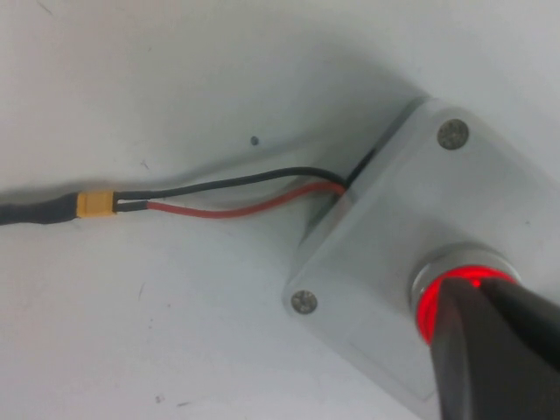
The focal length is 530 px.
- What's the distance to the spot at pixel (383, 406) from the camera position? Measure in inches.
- The camera is 9.0 inches from the spot at pixel (383, 406).
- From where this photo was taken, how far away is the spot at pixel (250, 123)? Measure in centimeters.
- Around 20.5 centimeters.
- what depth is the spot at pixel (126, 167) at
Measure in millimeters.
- Around 218 millimeters.
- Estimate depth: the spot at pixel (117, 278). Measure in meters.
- I'd estimate 0.232 meters.
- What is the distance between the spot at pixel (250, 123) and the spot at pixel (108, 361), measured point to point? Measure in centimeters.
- Approximately 12.8 centimeters.
